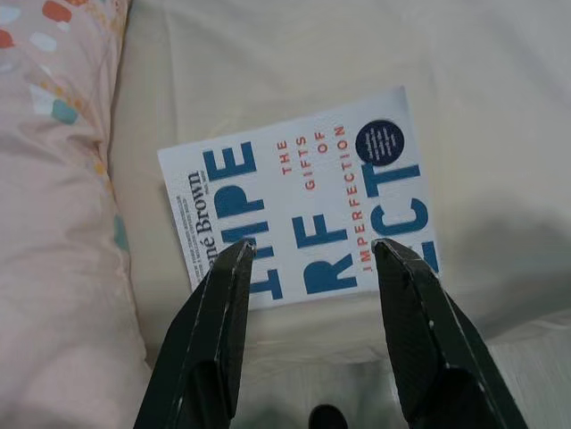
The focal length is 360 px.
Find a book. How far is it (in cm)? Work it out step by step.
Position in the image: (314, 187)
Opposite edges: (180, 242), (423, 179)
Apparent span = √((423 − 180)² + (242 − 179)²) = 251 px
Physical span ≈ 20.4 cm
Distance = focal length × physical span ÷ apparent span = 360 × 20.4 ÷ 251 = 29.3 cm
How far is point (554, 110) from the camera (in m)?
0.315
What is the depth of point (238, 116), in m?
0.377
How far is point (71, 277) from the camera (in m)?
0.274
